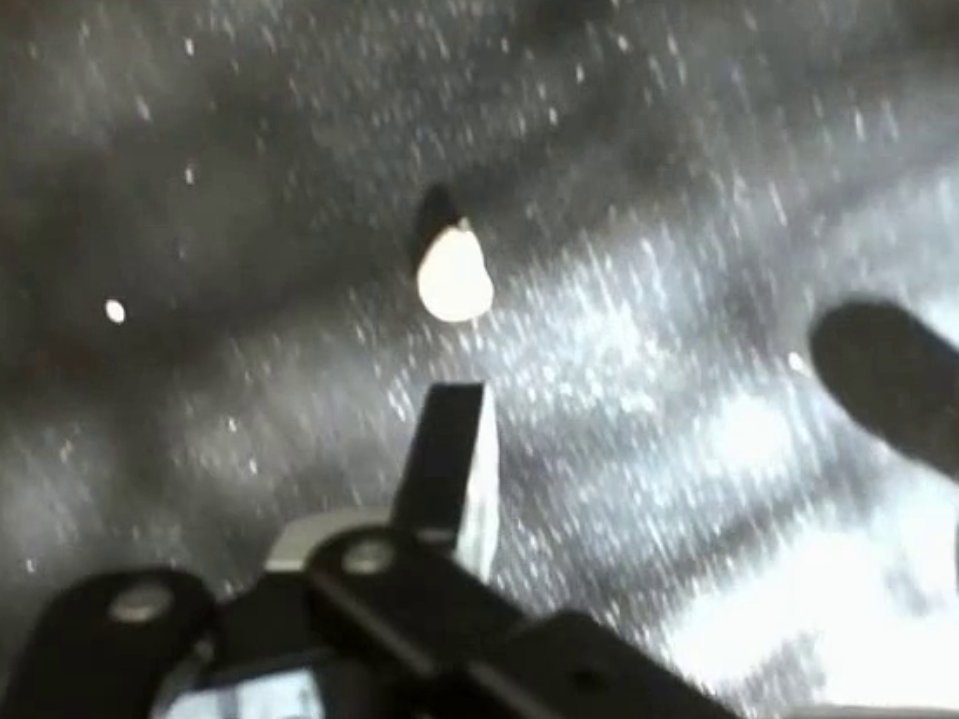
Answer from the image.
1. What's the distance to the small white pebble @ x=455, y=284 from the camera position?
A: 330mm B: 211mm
B
